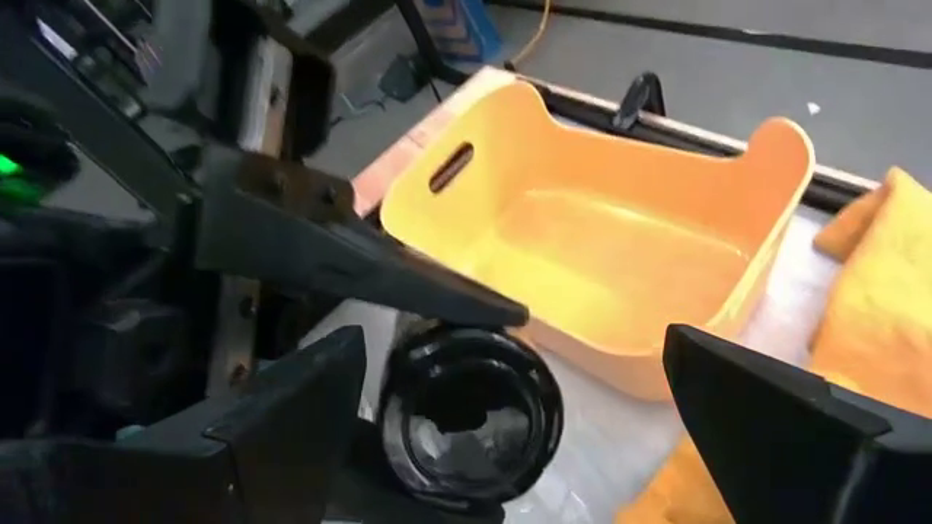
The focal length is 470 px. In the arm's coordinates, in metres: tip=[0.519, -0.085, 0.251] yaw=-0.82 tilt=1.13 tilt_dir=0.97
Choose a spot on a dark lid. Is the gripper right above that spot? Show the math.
Dark lid: at (466, 415)
Where the gripper would land: (520, 342)
Error right in the picture ≈ -0.017 m
Error up in the picture ≈ -0.012 m
Picture right, in the arm's axes = (cos(yaw), sin(yaw)) = (cos(-0.82), sin(-0.82)) = (0.682, -0.731)
Picture up, in the arm's axes = (-sin(yaw), cos(yaw)) = (0.731, 0.682)
Move = error right · picture right + error up · picture up = -0.017 · (0.682, -0.731) + (-0.012) · (0.731, 0.682) = (-0.020, 0.004) m
Target = tip + move = (0.519, -0.085) + (-0.020, 0.004) = (0.499, -0.081) m
Length of the move = √((-0.020)² + 0.004²) = 0.02040 m
Lined up (within 0.02 m)? 0.02040 ≥ 0.02, so no
